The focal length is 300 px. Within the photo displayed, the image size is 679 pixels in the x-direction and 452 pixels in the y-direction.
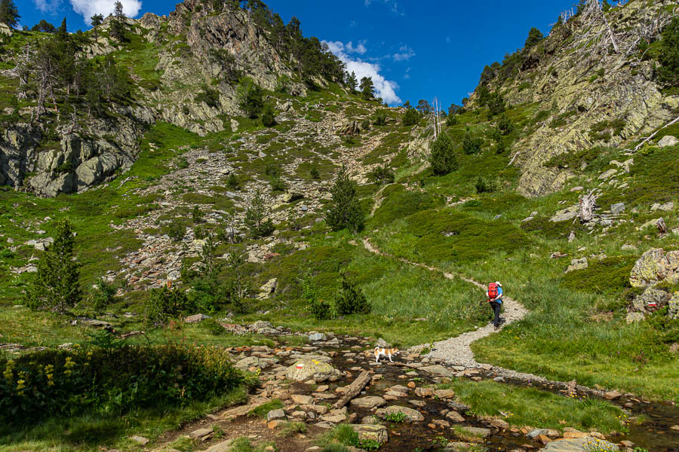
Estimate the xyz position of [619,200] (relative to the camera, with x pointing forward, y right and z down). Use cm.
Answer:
(2173, 2054, -191)

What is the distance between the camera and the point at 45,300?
57.3 ft

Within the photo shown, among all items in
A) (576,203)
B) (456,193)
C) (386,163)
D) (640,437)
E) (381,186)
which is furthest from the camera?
(386,163)

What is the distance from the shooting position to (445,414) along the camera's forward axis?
6863mm

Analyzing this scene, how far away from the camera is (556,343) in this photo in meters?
11.1

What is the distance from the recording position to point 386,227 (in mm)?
36500

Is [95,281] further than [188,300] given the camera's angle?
Yes

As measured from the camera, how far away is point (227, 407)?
7.32m

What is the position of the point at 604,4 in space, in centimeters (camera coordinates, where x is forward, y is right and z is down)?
(6612, 5912, -4953)

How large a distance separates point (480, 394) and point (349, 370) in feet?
14.0

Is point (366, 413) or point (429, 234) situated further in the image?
point (429, 234)

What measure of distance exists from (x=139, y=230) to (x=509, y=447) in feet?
155

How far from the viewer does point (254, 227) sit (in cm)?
4069

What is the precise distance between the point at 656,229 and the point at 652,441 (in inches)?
670

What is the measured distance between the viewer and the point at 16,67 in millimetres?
69688

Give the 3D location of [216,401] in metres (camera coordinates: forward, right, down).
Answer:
(7.32, -3.03, 4.35)

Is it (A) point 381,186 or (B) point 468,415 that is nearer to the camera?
(B) point 468,415

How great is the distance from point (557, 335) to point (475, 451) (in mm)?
9301

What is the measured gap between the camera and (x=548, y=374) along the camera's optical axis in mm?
9000

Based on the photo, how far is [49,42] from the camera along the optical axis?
227ft

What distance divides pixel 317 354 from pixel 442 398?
19.4 feet

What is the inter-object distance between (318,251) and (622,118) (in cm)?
3425

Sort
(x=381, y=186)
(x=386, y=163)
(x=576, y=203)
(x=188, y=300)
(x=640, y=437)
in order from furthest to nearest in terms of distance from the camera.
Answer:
(x=386, y=163)
(x=381, y=186)
(x=576, y=203)
(x=188, y=300)
(x=640, y=437)
